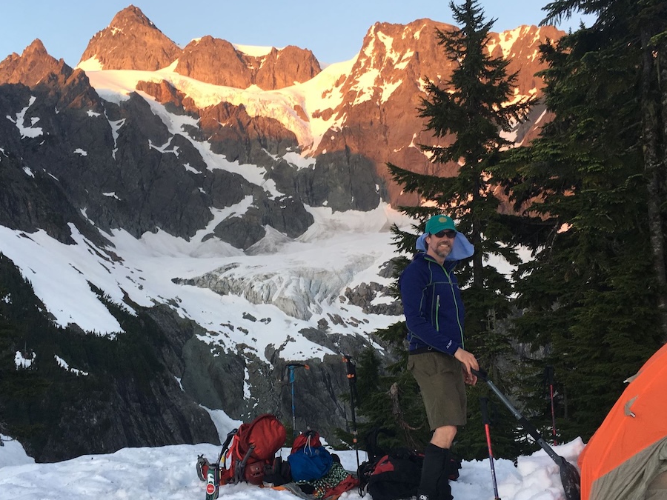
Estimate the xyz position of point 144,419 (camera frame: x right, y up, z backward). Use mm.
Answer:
(-21788, -19513, -56488)

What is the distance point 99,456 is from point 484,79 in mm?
14442

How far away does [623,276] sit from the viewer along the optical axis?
37.9 feet

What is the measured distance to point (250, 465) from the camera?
22.5ft

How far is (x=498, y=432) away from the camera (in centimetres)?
1391

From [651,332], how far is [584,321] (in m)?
1.44

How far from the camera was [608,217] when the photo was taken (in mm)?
11301

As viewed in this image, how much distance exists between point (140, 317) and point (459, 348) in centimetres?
7722

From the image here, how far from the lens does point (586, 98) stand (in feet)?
42.7

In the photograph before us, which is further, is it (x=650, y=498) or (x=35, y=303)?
(x=35, y=303)

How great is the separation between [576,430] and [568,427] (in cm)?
17

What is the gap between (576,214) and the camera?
39.4ft

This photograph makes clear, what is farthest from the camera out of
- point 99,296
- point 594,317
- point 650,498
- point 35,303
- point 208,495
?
point 99,296

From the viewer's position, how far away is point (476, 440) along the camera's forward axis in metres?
13.8

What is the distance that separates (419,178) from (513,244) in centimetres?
328

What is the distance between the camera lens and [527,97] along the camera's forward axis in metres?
16.7

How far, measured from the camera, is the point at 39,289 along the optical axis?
2306 inches

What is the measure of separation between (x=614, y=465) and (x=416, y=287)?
2303 mm

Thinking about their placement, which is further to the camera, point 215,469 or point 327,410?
point 327,410

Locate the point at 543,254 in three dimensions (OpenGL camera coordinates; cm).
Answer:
(562, -14, -1395)

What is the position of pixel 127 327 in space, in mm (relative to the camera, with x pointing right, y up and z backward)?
(-28080, -10530, -67577)

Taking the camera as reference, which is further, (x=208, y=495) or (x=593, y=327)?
(x=593, y=327)

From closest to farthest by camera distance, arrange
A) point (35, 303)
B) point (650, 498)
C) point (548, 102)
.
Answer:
point (650, 498)
point (548, 102)
point (35, 303)
